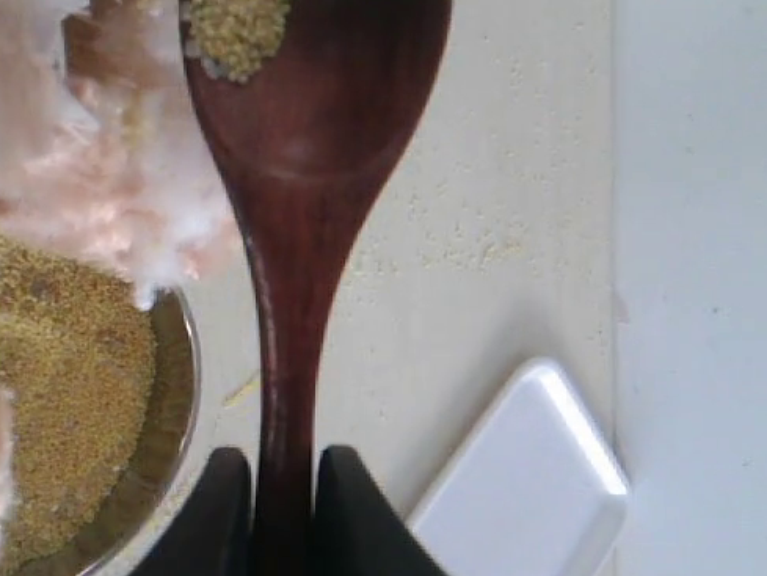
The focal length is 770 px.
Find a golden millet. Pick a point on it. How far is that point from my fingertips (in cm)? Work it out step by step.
Where the fingertips would meet: pixel (283, 503), depth: about 12.0 cm
Golden millet: pixel (236, 10), depth: about 10.2 cm
Forward = object depth - fingertip depth = 10.2 - 12.0 = -1.8 cm
Right of the fingertips: about -0.6 cm
Down from the fingertips: about -7.0 cm
Straight-line distance = sqrt(forward^2 + right^2 + down^2) = sqrt((-1.8)^2 + (-0.6)^2 + (-7.0)^2) = 7.3 cm
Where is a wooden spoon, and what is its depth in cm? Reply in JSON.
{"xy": [309, 138], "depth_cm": 10.3}
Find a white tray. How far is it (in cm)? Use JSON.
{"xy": [521, 518], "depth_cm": 50.6}
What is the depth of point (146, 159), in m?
0.158
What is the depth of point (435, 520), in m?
0.455
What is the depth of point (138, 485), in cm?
27.2
